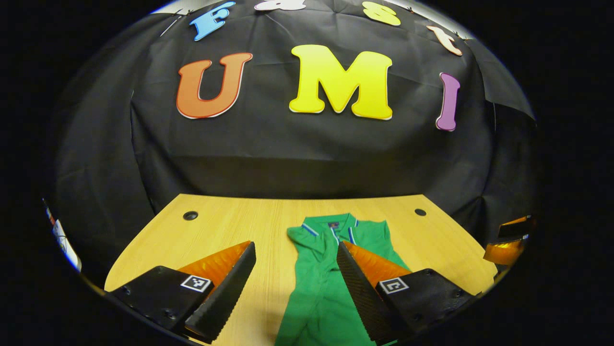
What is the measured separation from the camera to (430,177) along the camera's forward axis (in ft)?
1.760

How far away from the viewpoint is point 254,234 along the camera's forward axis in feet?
1.138

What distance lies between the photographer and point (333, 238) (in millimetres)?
339

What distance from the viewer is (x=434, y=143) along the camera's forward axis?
1.519ft

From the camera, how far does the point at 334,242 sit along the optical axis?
0.321 metres

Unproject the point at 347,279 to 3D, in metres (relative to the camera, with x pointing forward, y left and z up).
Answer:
(0.094, -0.034, -0.097)

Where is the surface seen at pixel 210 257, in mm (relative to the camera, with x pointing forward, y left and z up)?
(85, 74, -73)

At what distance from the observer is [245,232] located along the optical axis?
349 millimetres

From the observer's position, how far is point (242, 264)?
90mm

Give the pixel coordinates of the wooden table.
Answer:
[220, 226]

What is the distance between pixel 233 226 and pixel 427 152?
763mm

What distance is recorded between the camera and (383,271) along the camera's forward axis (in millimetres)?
78

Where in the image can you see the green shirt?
(331, 283)
